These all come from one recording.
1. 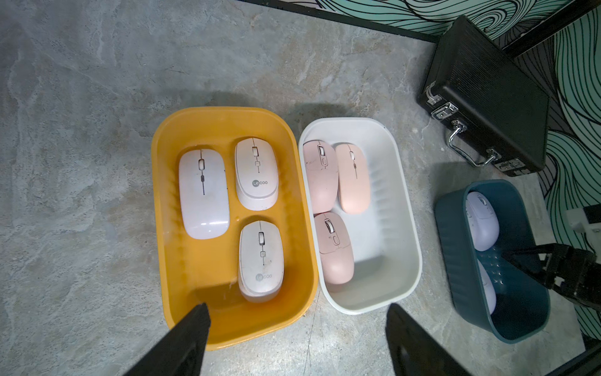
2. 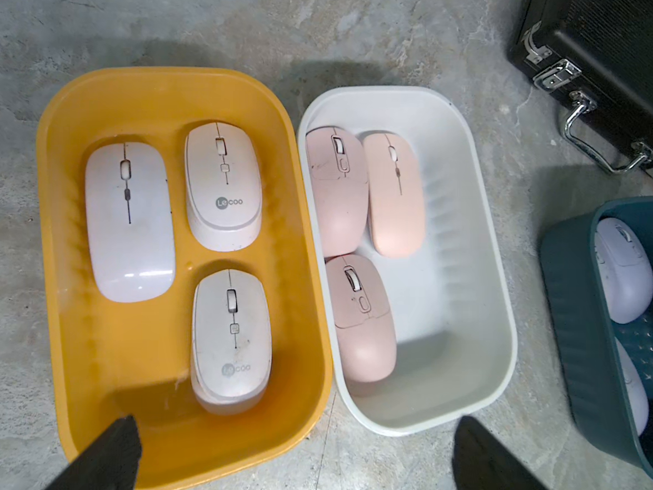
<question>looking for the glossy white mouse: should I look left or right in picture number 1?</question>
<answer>left</answer>
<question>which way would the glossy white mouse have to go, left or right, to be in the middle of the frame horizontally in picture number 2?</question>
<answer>right</answer>
